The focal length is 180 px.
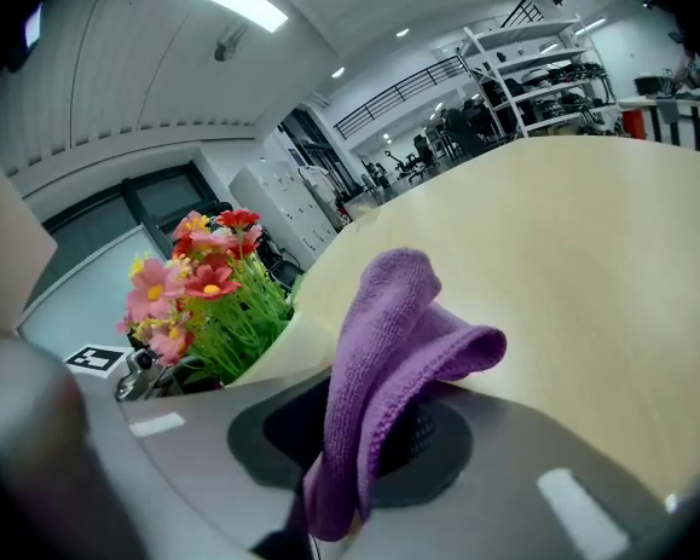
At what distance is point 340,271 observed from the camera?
1.573 feet

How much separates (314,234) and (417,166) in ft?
13.52

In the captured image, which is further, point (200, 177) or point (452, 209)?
point (200, 177)

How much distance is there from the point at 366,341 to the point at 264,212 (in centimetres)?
233.4

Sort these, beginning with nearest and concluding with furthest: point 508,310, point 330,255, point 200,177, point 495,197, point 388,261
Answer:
1. point 388,261
2. point 508,310
3. point 495,197
4. point 330,255
5. point 200,177

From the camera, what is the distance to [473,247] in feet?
0.78

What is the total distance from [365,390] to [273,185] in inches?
96.26

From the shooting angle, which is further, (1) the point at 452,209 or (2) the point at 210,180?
(2) the point at 210,180

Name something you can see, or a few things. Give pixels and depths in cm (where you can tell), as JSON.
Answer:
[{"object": "purple cloth", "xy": [389, 347], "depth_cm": 7.4}, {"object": "pot", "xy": [276, 345]}]

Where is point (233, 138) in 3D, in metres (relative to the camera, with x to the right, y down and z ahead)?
(-1.857, -2.226, 2.182)

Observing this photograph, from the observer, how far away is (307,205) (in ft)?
8.01

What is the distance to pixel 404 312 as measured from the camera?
77 millimetres

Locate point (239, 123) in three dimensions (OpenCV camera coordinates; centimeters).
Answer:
(-184.1, -256.2, 220.2)

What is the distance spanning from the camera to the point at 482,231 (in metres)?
0.25

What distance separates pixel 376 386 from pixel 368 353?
17 millimetres

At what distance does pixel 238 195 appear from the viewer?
1.94 meters

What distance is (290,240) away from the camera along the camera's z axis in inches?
83.43

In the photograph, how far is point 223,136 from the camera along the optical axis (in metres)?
1.98
